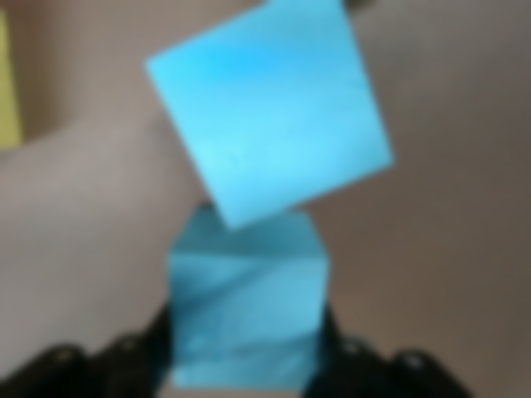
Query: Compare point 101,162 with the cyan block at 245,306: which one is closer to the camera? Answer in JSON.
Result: {"value": "cyan block at 245,306"}
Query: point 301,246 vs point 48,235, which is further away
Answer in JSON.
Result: {"value": "point 48,235"}
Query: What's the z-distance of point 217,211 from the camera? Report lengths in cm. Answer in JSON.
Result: {"value_cm": 16.2}
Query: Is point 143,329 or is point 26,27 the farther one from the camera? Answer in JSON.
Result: {"value": "point 143,329"}
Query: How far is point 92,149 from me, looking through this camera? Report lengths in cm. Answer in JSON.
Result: {"value_cm": 16.0}
